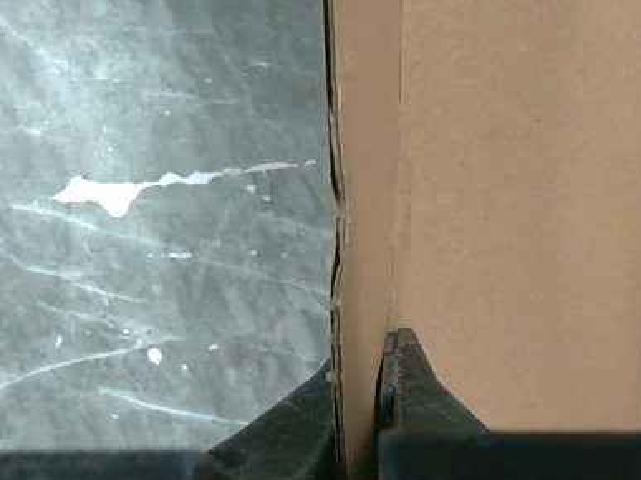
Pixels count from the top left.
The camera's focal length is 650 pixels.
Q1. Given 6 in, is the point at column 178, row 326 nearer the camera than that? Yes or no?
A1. No

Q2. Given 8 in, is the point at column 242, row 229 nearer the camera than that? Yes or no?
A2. No

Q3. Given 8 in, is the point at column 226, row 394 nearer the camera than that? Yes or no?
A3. No

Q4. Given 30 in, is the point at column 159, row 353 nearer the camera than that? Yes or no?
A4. Yes

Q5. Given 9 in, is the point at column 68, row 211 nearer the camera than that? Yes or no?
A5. No

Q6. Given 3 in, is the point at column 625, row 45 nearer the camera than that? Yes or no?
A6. No

